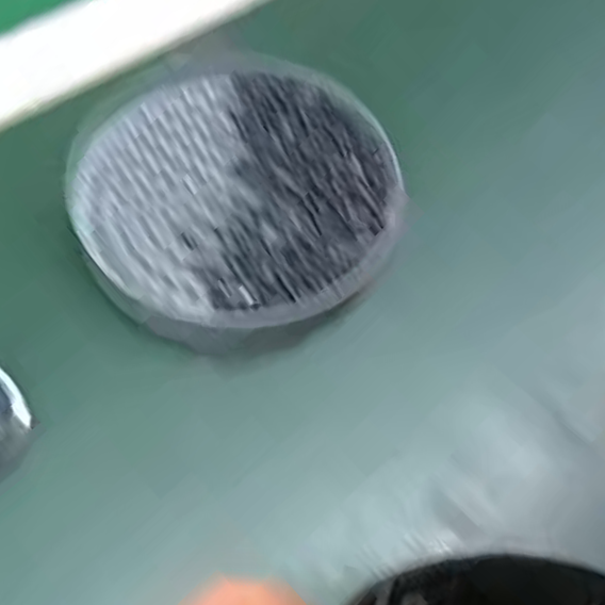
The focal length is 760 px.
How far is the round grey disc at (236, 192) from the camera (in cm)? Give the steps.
Edges: (65, 192), (405, 192)
True size ≈ 12.2 cm
Apparent size = 405 − 65 = 340 px
Depth = focal length × true size / apparent size = 760 × 12.2 / 340 = 27.3 cm
